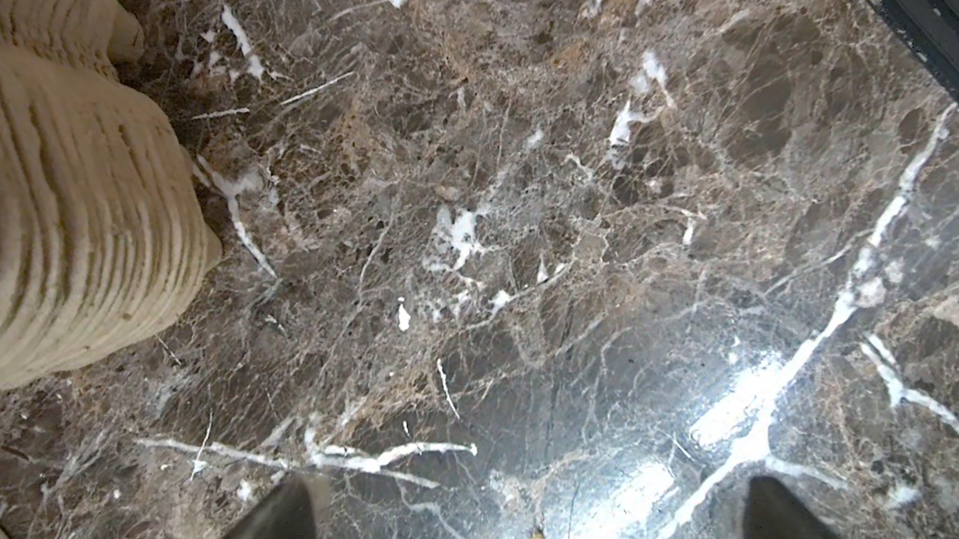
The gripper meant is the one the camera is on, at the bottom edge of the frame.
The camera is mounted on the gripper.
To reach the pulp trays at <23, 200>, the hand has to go left.
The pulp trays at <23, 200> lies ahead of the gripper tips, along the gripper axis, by 2.8 in.
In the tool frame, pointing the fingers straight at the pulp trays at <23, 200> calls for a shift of 5.7 in to the left and 1.0 in up.
